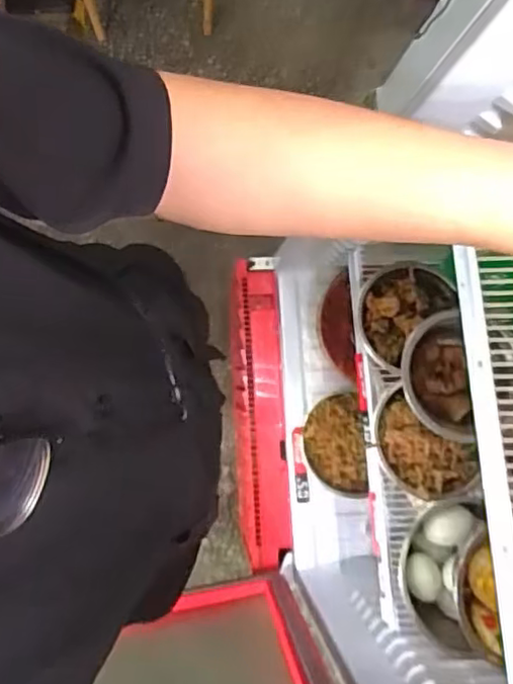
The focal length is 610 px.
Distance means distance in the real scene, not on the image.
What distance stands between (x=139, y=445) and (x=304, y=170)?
217mm

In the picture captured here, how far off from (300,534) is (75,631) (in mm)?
840

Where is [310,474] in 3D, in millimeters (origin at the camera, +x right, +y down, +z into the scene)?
(84, 210, 1114)

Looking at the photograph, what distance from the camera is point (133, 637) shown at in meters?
1.04

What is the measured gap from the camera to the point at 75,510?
0.35 m

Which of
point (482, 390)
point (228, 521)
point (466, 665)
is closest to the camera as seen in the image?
point (482, 390)

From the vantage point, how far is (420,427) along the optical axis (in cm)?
81.5

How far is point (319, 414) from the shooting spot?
1.07 meters

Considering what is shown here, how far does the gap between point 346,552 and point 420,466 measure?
365 mm

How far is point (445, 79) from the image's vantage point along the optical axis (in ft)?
1.32

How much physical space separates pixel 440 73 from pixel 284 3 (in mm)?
1473

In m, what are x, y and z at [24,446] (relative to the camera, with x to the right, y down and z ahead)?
(-0.105, 0.046, 0.283)

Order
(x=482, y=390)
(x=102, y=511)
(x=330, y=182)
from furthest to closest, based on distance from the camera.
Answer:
(x=482, y=390) > (x=102, y=511) > (x=330, y=182)

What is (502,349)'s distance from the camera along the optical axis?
0.82m

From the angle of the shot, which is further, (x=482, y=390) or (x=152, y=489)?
(x=482, y=390)

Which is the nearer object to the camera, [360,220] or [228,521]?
[360,220]

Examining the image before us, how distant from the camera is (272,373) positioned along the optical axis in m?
1.24

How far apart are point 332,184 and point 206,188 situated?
0.07 meters

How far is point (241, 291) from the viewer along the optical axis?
120.5cm

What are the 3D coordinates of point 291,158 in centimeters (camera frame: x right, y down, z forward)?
(1.8, -9.2, 30.0)

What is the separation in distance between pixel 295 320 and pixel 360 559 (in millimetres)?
404

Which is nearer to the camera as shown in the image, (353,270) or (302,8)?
(353,270)

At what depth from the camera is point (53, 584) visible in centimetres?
32.0
